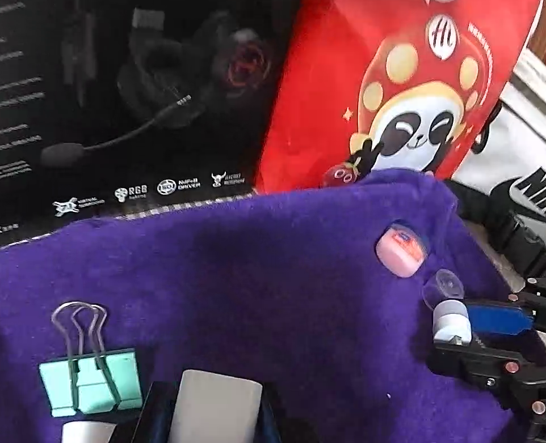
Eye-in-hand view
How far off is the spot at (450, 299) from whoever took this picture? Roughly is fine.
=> around 190 mm
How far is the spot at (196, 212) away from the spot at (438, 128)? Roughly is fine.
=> around 213 mm
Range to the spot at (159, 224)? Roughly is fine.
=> around 163 mm
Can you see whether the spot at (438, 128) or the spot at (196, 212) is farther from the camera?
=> the spot at (438, 128)
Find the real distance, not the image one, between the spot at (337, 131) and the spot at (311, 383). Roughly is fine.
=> around 152 mm
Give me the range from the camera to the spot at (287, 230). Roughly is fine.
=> around 205 mm
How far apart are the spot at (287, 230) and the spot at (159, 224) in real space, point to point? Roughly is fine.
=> around 76 mm
